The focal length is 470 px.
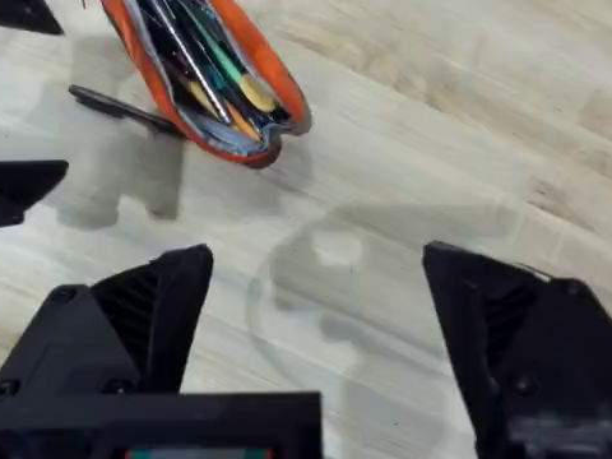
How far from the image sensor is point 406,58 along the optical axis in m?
0.458

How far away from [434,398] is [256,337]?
0.190 metres

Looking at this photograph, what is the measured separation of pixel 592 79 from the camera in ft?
1.496

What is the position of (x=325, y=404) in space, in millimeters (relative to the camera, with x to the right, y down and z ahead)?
(20, 178, 475)

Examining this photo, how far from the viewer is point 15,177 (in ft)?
1.115

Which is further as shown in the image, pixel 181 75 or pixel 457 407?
pixel 457 407

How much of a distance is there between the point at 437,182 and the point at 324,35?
0.185 meters

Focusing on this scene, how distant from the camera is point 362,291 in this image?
0.469m

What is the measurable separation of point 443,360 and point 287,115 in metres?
0.287

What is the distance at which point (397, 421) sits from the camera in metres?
0.475

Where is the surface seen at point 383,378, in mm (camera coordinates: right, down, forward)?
(78, 151, 473)

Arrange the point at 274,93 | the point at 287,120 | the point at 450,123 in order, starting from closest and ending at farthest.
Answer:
the point at 274,93 → the point at 287,120 → the point at 450,123

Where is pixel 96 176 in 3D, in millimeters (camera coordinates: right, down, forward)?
(-209, -53, 469)

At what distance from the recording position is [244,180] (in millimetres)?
467

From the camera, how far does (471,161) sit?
46.2 cm

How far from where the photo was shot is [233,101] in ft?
1.397

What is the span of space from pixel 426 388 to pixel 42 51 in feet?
1.677

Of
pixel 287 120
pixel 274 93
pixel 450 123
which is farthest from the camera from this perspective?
pixel 450 123

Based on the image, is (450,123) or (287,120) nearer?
(287,120)

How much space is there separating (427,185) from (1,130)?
1.405ft

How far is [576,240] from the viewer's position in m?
0.463

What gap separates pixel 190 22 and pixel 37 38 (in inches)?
6.59
